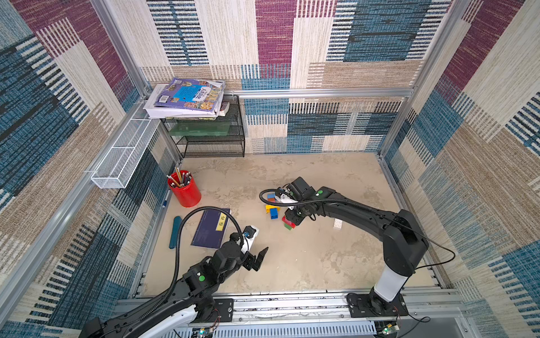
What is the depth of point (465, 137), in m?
0.732
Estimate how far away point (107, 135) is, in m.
0.744
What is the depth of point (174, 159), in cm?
123.7
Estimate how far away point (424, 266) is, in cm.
50.8
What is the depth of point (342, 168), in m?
1.186
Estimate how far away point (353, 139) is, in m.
1.212
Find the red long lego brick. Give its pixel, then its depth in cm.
(293, 226), 92.4 cm
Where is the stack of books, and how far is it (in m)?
(180, 99), 0.806 m
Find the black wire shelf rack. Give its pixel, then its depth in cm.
(222, 137), 117.5 cm
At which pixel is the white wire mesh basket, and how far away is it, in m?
(120, 162), 0.737 m
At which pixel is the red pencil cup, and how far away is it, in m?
(181, 182), 0.970 m
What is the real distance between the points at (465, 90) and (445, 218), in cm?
47.0
